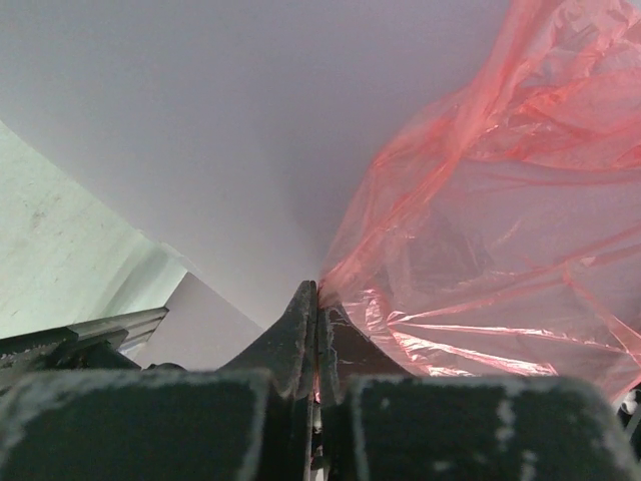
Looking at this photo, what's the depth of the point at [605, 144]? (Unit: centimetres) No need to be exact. Its depth is about 14 cm.
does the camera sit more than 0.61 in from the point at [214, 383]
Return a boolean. True
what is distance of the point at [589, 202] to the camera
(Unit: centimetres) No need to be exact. About 15 cm from the camera.
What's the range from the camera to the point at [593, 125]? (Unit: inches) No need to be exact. Roughly 6 in from the viewpoint.
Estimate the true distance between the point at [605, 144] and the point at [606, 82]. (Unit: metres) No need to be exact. ~0.02 m
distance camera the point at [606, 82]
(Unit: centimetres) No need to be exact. It's 14 cm away.
